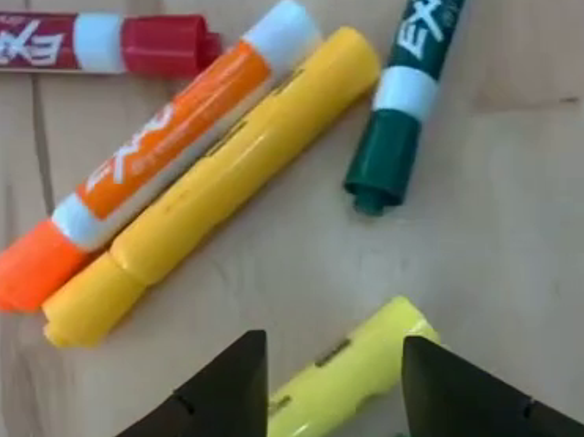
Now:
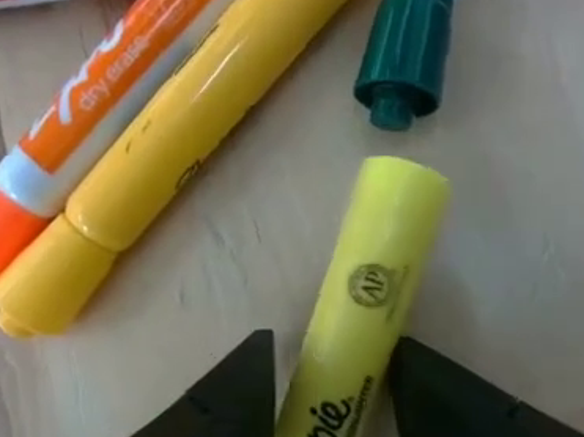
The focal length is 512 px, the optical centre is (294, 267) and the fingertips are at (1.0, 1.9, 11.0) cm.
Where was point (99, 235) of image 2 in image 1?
[136, 271]
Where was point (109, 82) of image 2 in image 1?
[156, 154]
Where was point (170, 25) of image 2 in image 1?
[208, 115]
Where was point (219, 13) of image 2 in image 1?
[247, 111]
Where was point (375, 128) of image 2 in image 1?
[356, 212]
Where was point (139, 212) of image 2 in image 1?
[169, 258]
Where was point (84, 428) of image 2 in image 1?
[103, 426]
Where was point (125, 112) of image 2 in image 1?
[165, 177]
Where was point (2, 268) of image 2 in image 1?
[54, 290]
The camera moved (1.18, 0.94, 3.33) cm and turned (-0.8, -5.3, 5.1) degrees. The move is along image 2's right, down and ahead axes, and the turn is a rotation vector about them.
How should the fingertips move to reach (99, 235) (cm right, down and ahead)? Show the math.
In image 1: (136, 271)
Lens distortion: small
Without the rotation = (136, 271) rotated by (0.8, 5.3, -5.1) degrees = (187, 275)
Parallax in x = 187 - 99 = 88 px
Pixels from centre = 187 - 294 = -107 px
Depth = (focal length · move right - pixels from centre · move ahead) / parallax = (512 · 1.18 - (-107) · 3.33) / 88 = (604.16 - (-356.31)) / 88 = 960.47 / 88 = 10.9 cm
Right of the camera = (x - centre x) · depth / focal length = (99 - 294) · 10.9 / 512 = -4.2 cm
Down from the camera = (y - centre y) · depth / focal length = (235 - 267) · 10.9 / 512 = -0.7 cm
Offset = (right, down, depth) - fingertips = (-4.2, -0.7, 10.9) - (1.0, 1.9, 11.0) = (-5.2, -2.6, -0.1) cm
Between the fingers? no
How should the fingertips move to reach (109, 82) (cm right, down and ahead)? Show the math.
In image 1: (156, 154)
Lens distortion: small
Without the rotation = (156, 154) rotated by (0.8, 5.3, -5.1) degrees = (196, 159)
Parallax in x = 196 - 109 = 87 px
Pixels from centre = 196 - 294 = -98 px
Depth = (focal length · move right - pixels from centre · move ahead) / parallax = (512 · 1.18 - (-98) · 3.33) / 87 = (604.16 - (-326.34)) / 87 = 930.5 / 87 = 10.7 cm
Right of the camera = (x - centre x) · depth / focal length = (109 - 294) · 10.7 / 512 = -3.9 cm
Down from the camera = (y - centre y) · depth / focal length = (82 - 267) · 10.7 / 512 = -3.9 cm
Offset = (right, down, depth) - fingertips = (-3.9, -3.9, 10.7) - (1.0, 1.9, 11.0) = (-4.9, -5.8, -0.3) cm
Between the fingers? no
